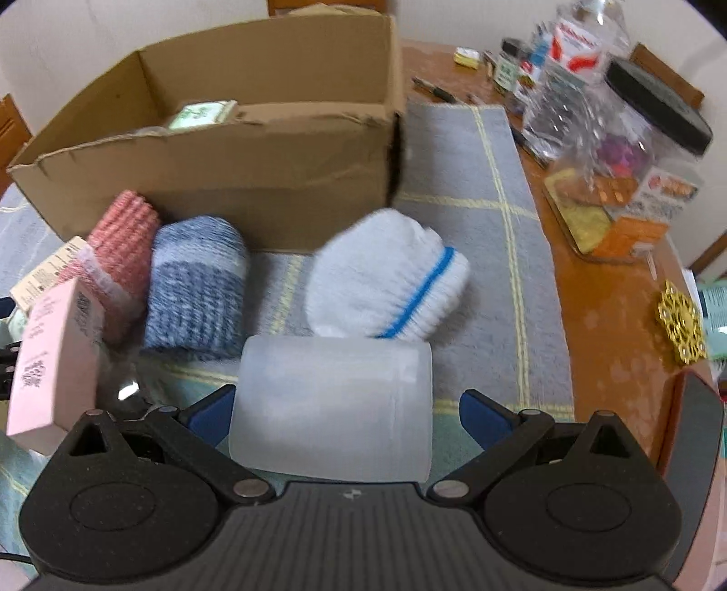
Looking at the point at (495,254) and the point at (434,51), the camera sits closer to the point at (495,254).
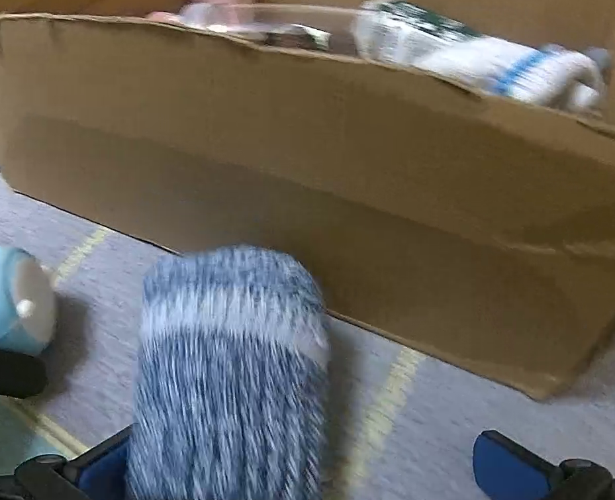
Looking at the point at (190,248) and the point at (112,388), the camera sits closer to the point at (112,388).
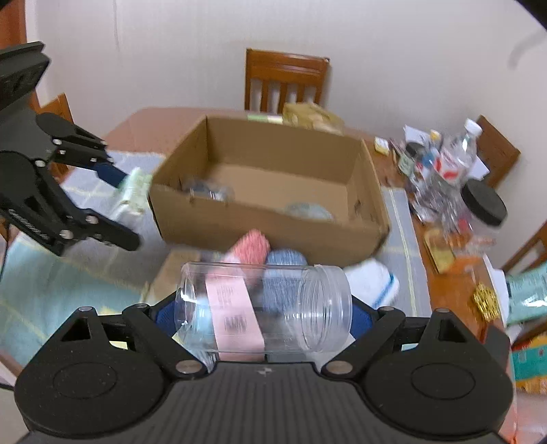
Looking at the point at (317,325) and the point at (206,50), the camera sits closer to the point at (317,325).
